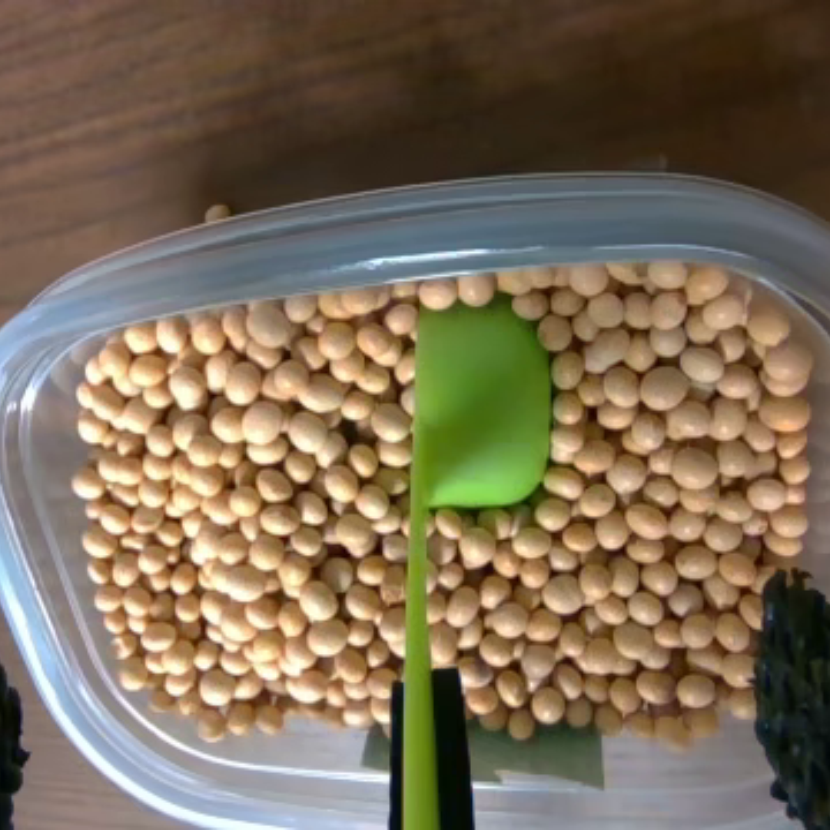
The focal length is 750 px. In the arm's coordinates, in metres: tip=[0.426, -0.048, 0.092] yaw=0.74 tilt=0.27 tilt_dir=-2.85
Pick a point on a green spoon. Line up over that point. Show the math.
Green spoon: at (480, 459)
Where the gripper would land: (425, 512)
Gap right in the picture ~ 0.010 m
Gap up in the picture ~ 0.012 m
Picture right, in the arm's axes = (cos(yaw), sin(yaw)) = (cos(0.74), sin(0.74)) = (0.738, 0.674)
Picture up, in the arm's axes = (-sin(yaw), cos(yaw)) = (-0.674, 0.738)
Move = gap right * picture right + gap up * picture up = 0.010 * (0.738, 0.674) + 0.012 * (-0.674, 0.738) = (-0.001, 0.016) m
New position = tip + move = (0.426, -0.048) + (-0.001, 0.016) = (0.425, -0.032) m
Length of the move = sqrt((-0.001)**2 + 0.016**2) = 0.016 m
Lined up before moving (within 0.02 m)? 0.016 < 0.02, so yes
